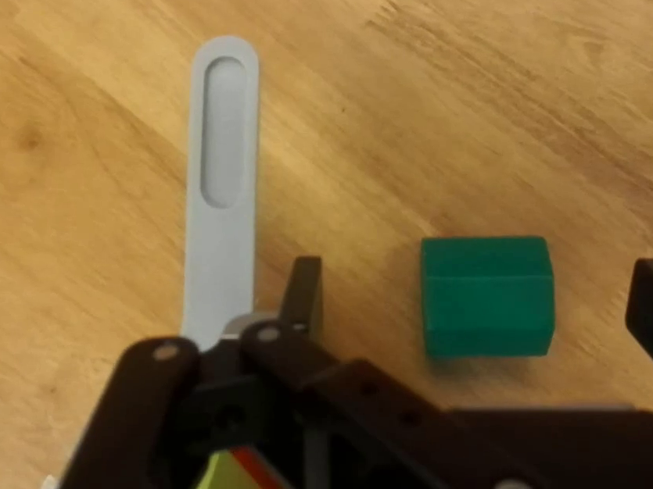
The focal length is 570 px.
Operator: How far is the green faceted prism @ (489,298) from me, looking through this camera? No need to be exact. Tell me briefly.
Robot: Approximately 17 centimetres.
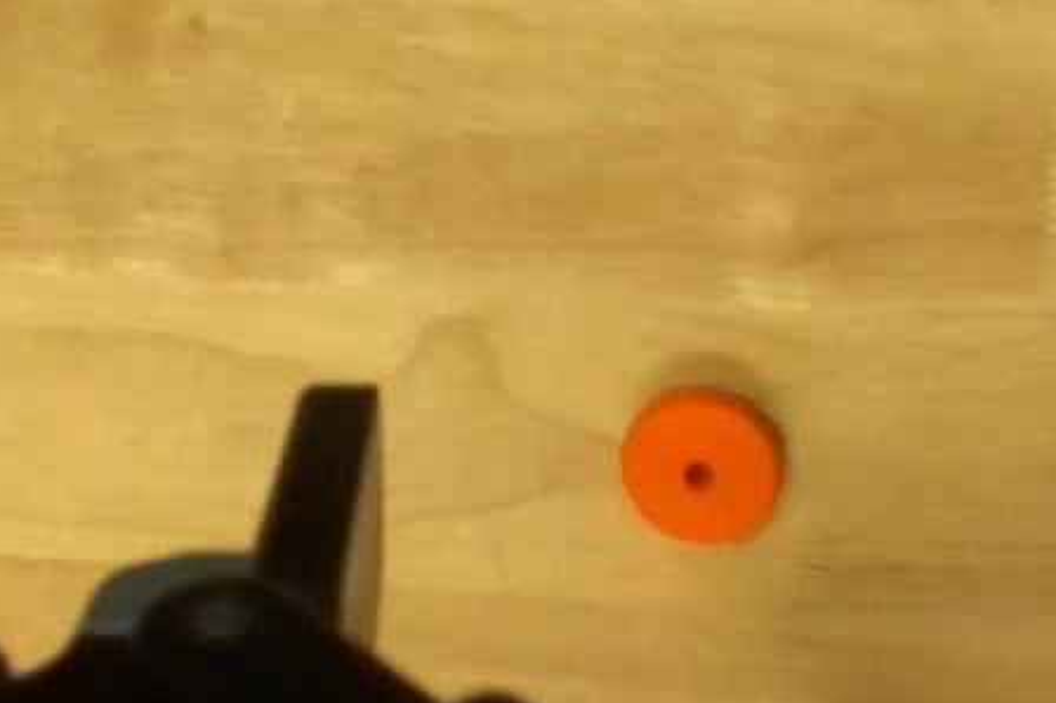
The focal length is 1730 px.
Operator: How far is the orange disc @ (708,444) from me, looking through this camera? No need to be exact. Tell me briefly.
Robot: Approximately 40 centimetres.
